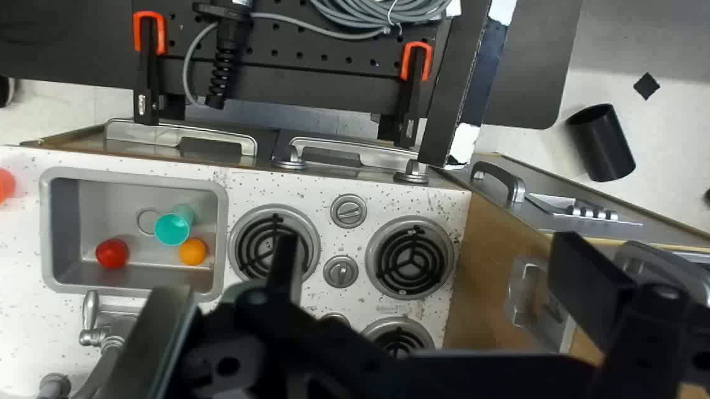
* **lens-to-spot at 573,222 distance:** 0.568 m.
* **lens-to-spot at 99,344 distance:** 0.623 m.
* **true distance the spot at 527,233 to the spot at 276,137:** 0.567 m.
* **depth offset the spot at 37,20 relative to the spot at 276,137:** -0.487 m.
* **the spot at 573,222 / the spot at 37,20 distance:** 0.619 m.
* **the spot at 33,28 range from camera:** 0.442 m.
